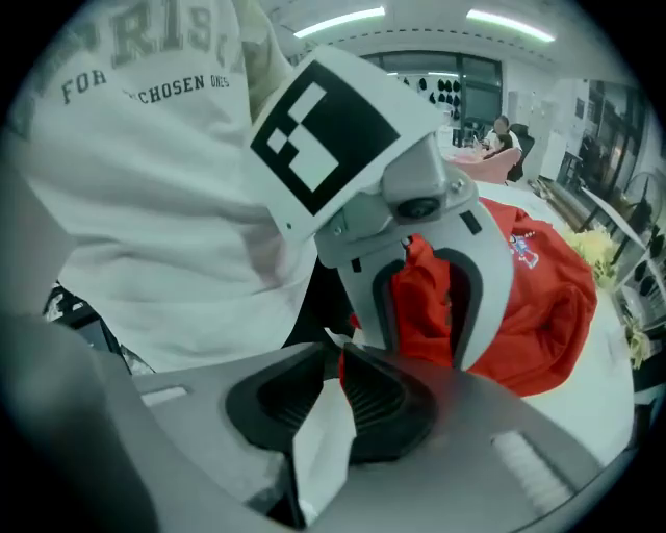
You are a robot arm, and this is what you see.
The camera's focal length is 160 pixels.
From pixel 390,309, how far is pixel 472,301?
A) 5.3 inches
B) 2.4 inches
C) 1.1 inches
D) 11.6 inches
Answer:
B
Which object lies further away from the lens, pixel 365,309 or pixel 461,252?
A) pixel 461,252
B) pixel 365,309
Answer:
B
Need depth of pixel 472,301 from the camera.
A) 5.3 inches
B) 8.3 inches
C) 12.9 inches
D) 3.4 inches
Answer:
D
